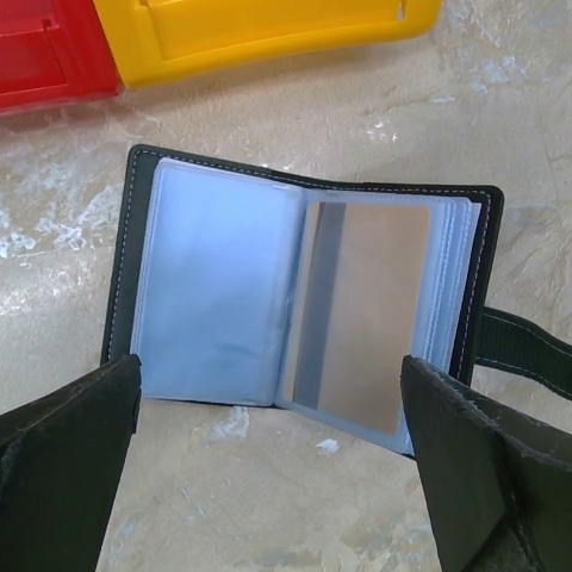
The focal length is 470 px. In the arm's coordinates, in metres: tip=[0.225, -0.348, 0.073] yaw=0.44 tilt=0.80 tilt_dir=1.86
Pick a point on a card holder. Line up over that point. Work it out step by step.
Card holder: at (269, 288)
Spot straight below the gripper: (256, 341)
Error right in the image ≈ 0.005 m
Error up in the image ≈ 0.022 m
Image right, in the arm's axes = (cos(yaw), sin(yaw)) = (cos(0.44), sin(0.44)) = (0.905, 0.426)
Image up, in the arm's axes = (-sin(yaw), cos(yaw)) = (-0.426, 0.905)
Move = error right · image right + error up · image up = 0.005 · (0.905, 0.426) + 0.022 · (-0.426, 0.905) = (-0.005, 0.022) m
Target = tip + move = (0.225, -0.348) + (-0.005, 0.022) = (0.220, -0.326) m
Length of the move = √((-0.005)² + 0.022²) = 0.023 m
Lined up already (within 0.02 m)? 0.023 ≥ 0.02, so no
